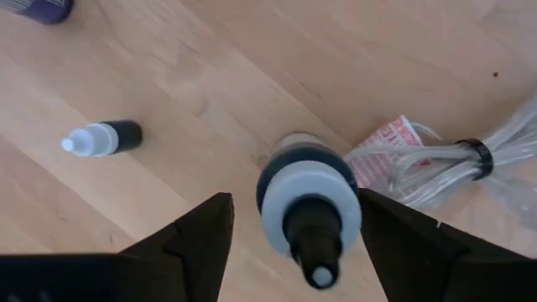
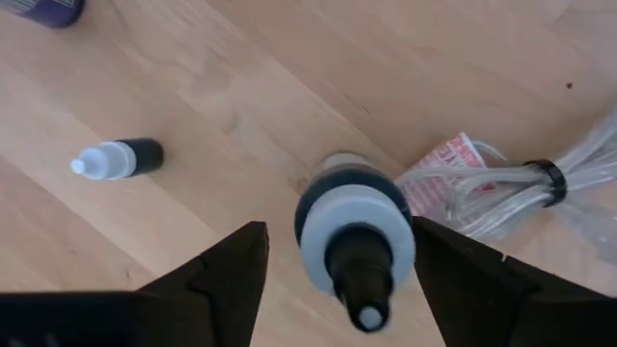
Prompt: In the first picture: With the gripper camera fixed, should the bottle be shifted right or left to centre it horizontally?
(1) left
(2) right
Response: (2) right

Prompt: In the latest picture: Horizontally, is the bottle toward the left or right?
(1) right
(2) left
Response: (2) left

